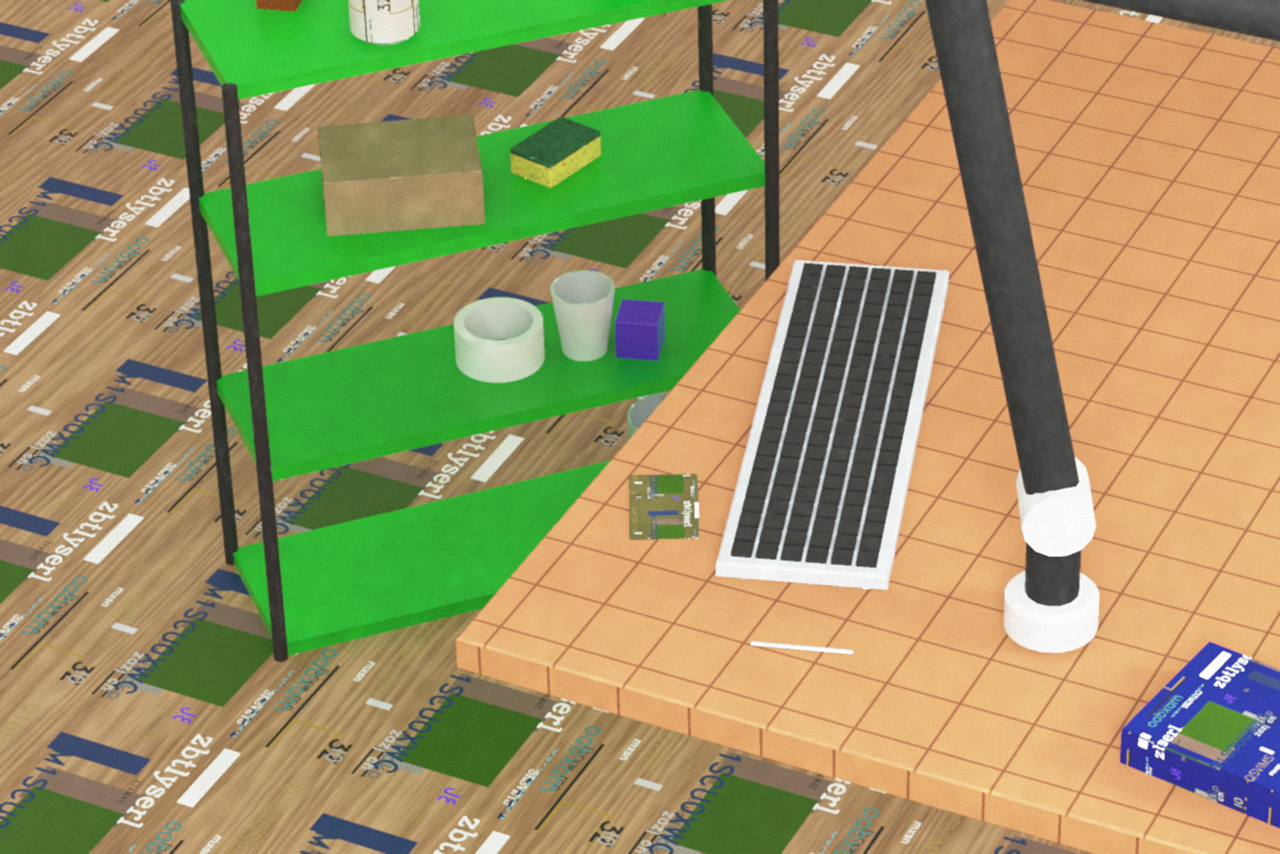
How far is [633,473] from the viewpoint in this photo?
10.697 feet

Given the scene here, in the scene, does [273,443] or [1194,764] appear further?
[273,443]

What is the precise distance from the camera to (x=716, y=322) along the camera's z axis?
4641 mm

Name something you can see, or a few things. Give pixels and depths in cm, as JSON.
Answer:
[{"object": "keyboard", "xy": [836, 427], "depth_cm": 327.6}, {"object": "card", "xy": [663, 507], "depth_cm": 322.0}]

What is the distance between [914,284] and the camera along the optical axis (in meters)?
3.45

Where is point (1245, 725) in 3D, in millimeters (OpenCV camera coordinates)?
(427, 210, 2936)

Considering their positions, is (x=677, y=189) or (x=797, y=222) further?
(x=797, y=222)

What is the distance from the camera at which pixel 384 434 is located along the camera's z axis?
14.680ft

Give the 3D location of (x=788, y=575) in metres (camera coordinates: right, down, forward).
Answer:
(0.112, 0.112, 3.132)

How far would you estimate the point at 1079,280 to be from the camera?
347.7cm

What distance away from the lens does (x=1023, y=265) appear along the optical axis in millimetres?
2884

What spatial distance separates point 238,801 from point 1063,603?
5.015ft

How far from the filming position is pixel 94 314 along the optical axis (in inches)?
202.76

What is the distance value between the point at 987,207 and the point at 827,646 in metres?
0.39

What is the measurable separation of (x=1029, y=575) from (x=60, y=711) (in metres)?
1.73

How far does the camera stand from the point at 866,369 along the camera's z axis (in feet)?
10.97

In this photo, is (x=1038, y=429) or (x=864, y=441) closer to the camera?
(x=1038, y=429)

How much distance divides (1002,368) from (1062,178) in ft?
2.30
